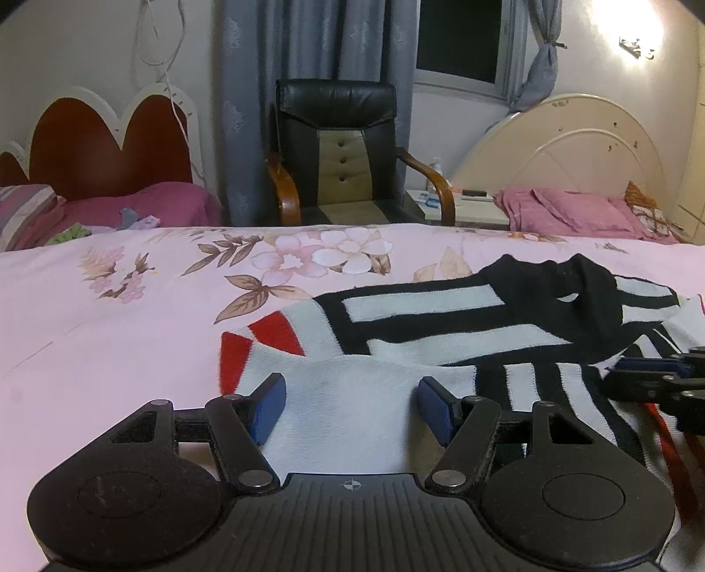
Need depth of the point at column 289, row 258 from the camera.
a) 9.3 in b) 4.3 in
a
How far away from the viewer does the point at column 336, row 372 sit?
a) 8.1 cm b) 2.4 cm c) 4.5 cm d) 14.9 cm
d
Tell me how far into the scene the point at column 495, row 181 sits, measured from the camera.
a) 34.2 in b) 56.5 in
b
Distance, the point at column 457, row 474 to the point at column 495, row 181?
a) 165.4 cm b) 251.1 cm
a
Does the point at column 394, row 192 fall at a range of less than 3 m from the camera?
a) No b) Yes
b
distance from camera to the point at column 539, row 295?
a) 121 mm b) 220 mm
b
